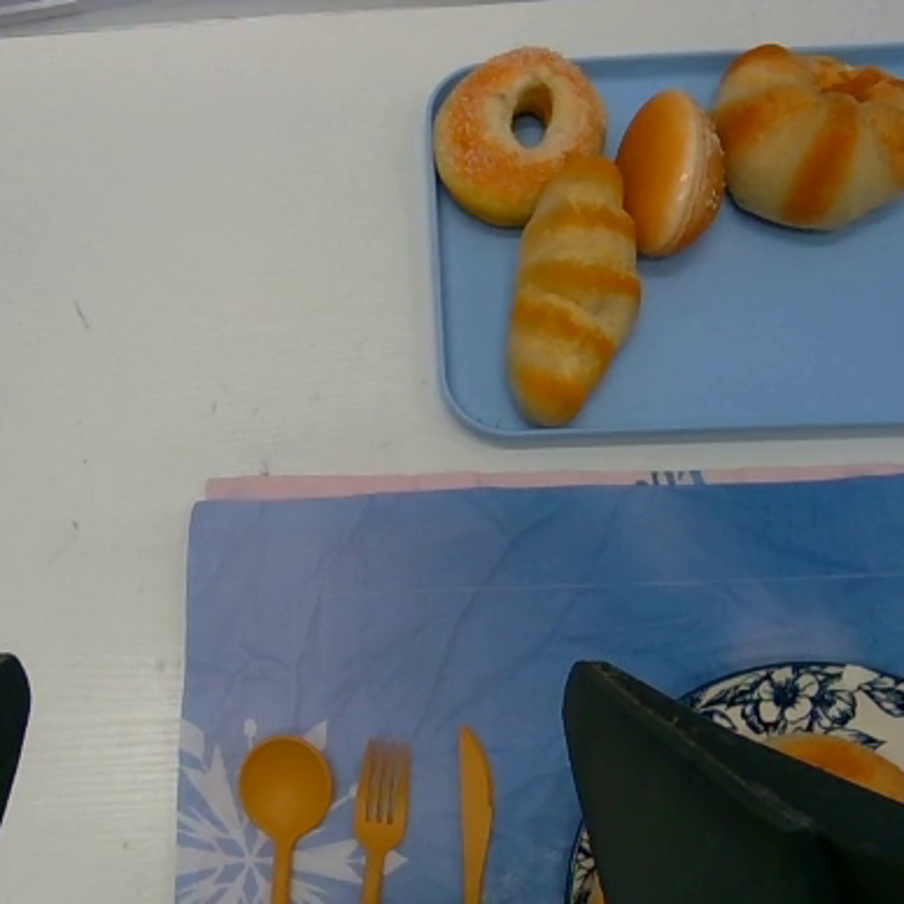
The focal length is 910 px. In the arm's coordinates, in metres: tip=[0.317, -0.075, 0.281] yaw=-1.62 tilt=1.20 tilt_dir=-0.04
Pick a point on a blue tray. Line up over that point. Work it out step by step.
Blue tray: at (898, 327)
Where the gripper would land: (337, 801)
Gap right in the picture ≈ 0.278 m
Gap up in the picture ≈ 0.227 m
Picture right, in the arm's axes = (cos(yaw), sin(yaw)) = (cos(-1.62), sin(-1.62)) = (-0.049, -0.999)
Picture up, in the arm's axes = (-sin(yaw), cos(yaw)) = (0.999, -0.049)
Move = gap right · picture right + gap up · picture up = 0.278 · (-0.049, -0.999) + 0.227 · (0.999, -0.049) = (0.213, -0.289) m
Target = tip + move = (0.317, -0.075) + (0.213, -0.289) = (0.530, -0.364) m
Distance to move = √(0.213² + (-0.289)²) = 0.359 m
Lined up before the move (within 0.02 m)? 0.359 ≥ 0.02, so no
